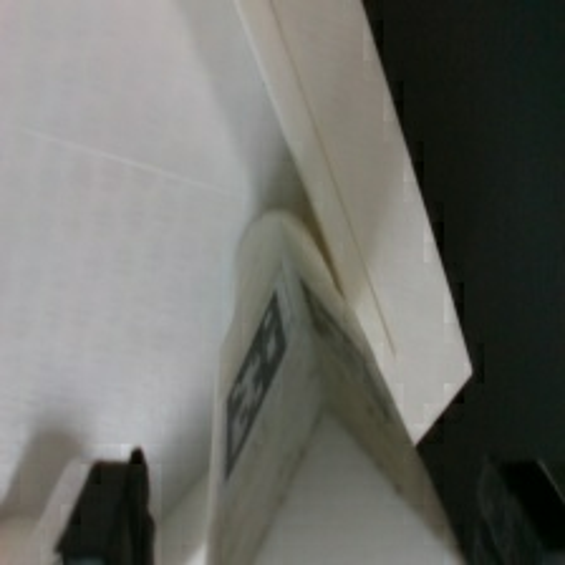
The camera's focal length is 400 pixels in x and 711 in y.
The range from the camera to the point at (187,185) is 13.7 centimeters.
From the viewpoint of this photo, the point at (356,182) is 11.7 centimeters away.
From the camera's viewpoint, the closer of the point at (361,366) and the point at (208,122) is the point at (361,366).
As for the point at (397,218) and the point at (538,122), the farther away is the point at (538,122).
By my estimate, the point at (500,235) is 15.7 centimeters from the camera.
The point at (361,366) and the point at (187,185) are 7.8 centimeters apart.
